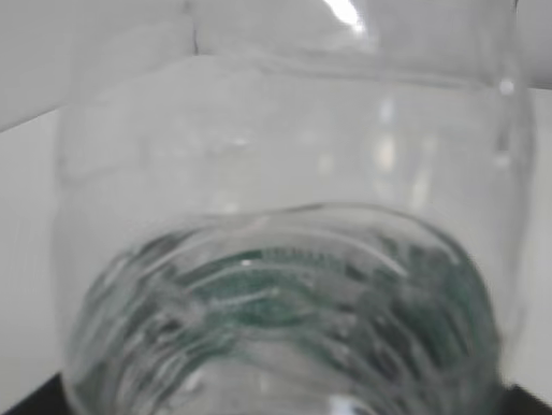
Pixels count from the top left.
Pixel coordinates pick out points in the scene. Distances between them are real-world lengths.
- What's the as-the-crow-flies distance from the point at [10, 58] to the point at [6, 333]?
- 30.4 cm
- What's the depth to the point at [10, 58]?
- 45.8 cm
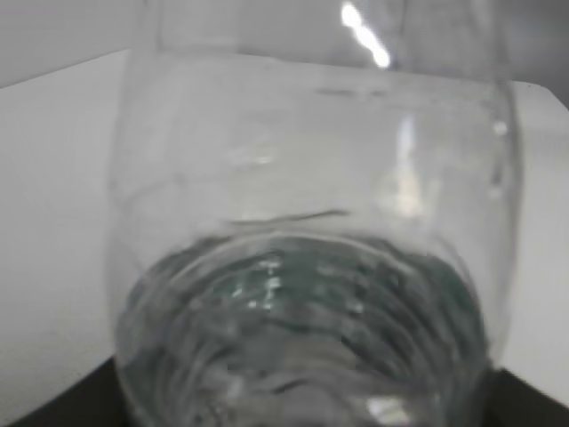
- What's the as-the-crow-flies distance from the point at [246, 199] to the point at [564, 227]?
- 21.2 cm
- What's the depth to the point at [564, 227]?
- 28.9 cm
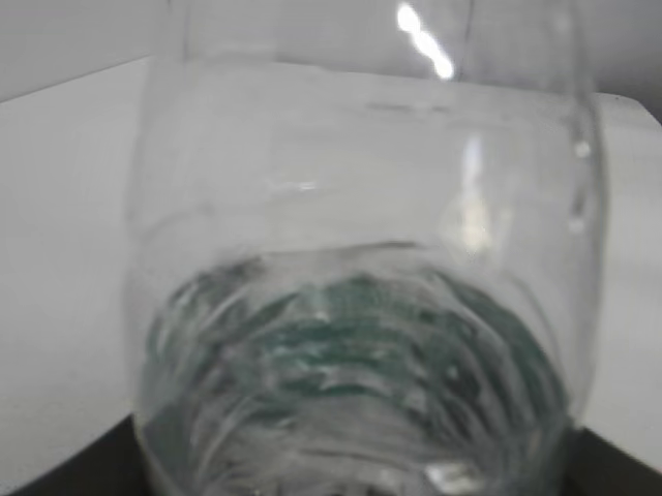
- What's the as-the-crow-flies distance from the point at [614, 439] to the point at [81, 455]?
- 17.9 cm
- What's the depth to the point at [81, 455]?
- 7.6 cm
